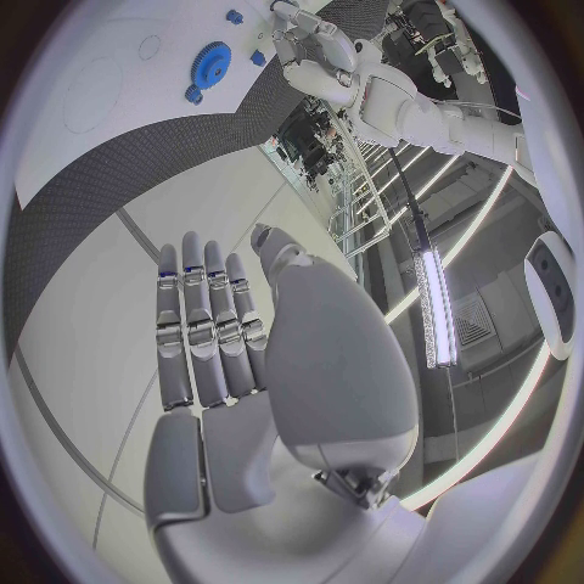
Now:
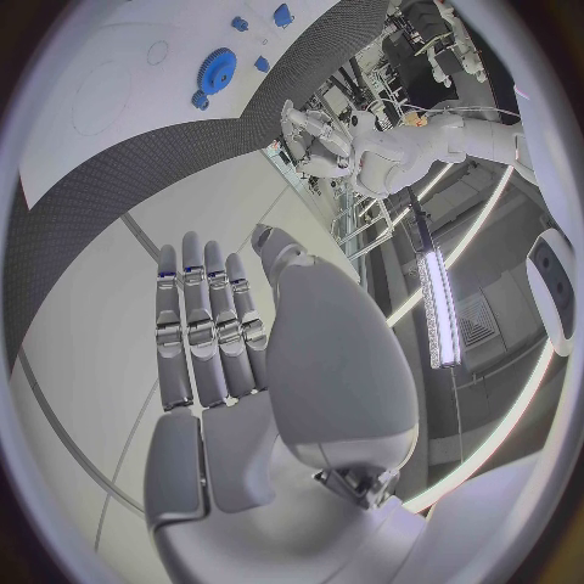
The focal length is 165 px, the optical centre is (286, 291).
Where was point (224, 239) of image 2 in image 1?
[223, 238]
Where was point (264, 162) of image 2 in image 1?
[261, 158]
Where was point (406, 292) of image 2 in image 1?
[403, 291]
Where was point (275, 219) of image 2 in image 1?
[272, 217]
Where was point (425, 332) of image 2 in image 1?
[421, 332]
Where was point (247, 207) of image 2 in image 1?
[244, 204]
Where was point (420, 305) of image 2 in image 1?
[416, 304]
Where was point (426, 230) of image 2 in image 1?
[423, 230]
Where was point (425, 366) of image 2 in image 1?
[421, 366]
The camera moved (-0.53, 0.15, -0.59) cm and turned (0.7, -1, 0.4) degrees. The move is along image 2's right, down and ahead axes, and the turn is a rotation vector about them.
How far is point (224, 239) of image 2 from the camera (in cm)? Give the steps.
Match in image 1: (223, 238)
Lens distortion: too large to triangulate
Depth by eye ≈ 118.9 cm
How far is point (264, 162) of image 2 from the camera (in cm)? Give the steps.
Match in image 1: (261, 158)
Lens distortion: too large to triangulate
Depth by eye ≈ 132.9 cm
